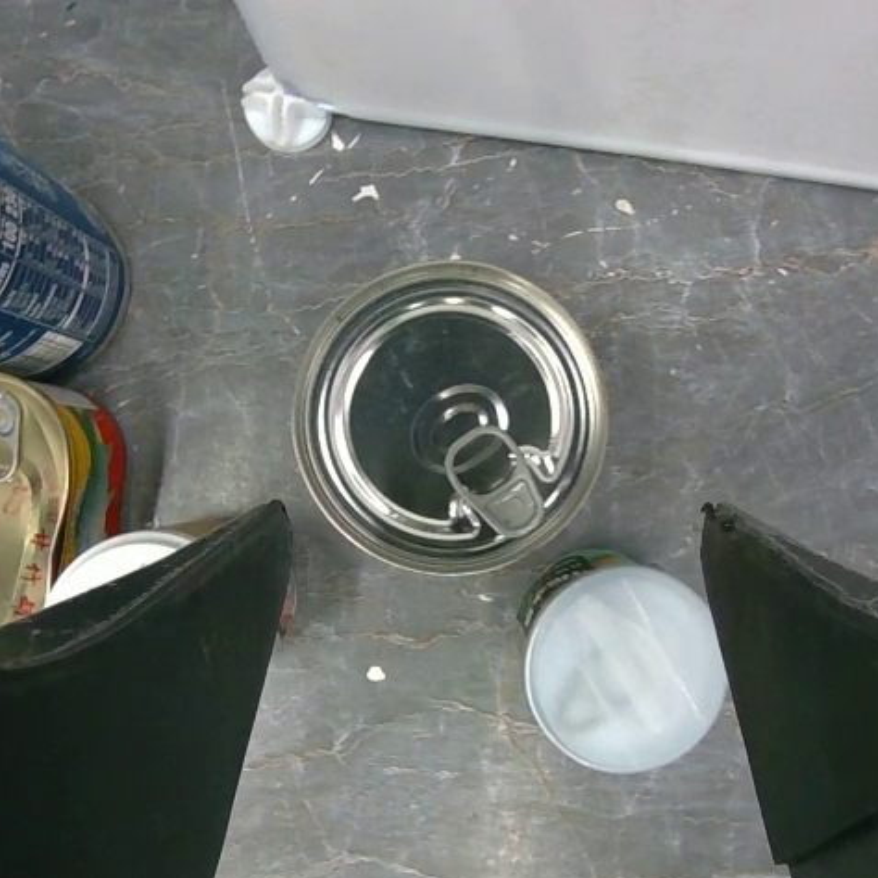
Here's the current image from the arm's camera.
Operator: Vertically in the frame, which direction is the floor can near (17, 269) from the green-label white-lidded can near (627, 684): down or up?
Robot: up
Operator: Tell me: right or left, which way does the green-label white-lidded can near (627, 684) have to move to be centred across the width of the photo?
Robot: left
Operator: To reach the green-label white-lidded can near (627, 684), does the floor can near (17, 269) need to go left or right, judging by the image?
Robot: right
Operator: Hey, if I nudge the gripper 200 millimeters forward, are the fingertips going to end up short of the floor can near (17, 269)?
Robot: no
